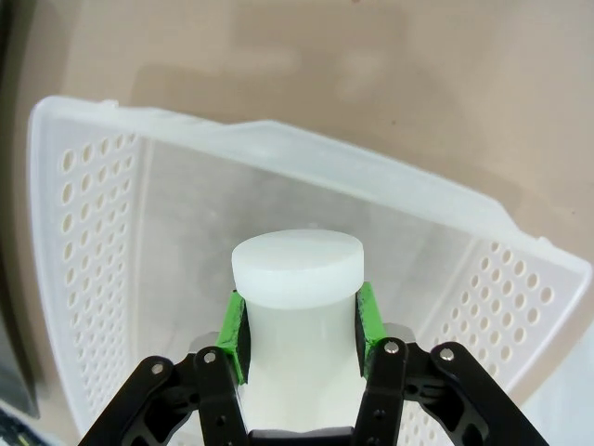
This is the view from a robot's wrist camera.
Is the camera closer to the spot at (432,298) than to the spot at (41,225)?
no
Using depth, how far is the spot at (460,312) from the spot at (277,40), in millimetres?
172 millimetres
How far apart are the spot at (32,53) and the spot at (432,298) in real space, point to point, in millimetres?
271 millimetres
